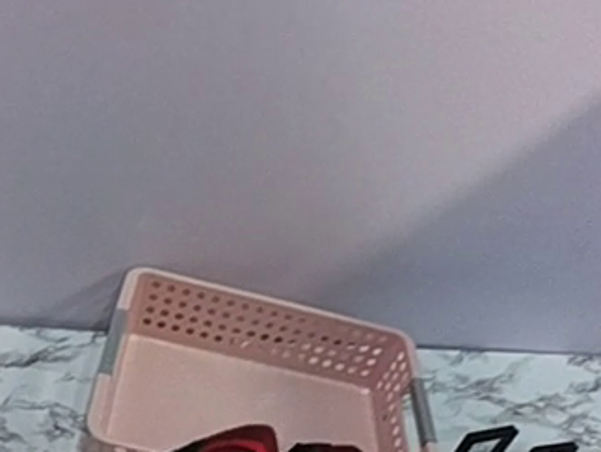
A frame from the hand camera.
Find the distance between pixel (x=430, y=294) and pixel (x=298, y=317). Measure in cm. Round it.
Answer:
approx. 18cm
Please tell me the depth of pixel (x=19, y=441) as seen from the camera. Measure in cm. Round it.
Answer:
approx. 48cm
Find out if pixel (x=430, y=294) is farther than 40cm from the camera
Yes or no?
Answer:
yes
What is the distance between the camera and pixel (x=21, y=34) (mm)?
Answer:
approx. 430mm
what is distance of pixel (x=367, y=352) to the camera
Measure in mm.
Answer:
approx. 652mm
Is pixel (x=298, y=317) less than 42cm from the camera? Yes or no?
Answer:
no
